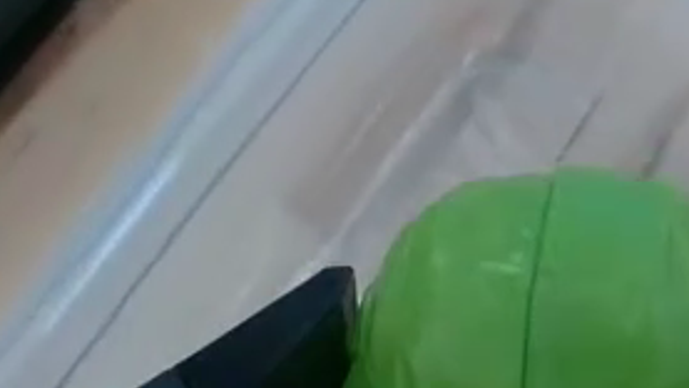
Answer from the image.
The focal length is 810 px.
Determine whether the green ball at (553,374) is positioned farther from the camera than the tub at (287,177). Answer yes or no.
no
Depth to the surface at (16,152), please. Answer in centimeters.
Roughly 21.0 centimeters.
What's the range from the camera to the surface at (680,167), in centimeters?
Somewhere near 19.7 centimeters.
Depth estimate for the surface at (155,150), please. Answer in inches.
Around 8.2 inches.
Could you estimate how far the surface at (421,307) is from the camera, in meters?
About 0.082 meters.
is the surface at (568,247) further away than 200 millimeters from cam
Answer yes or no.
no
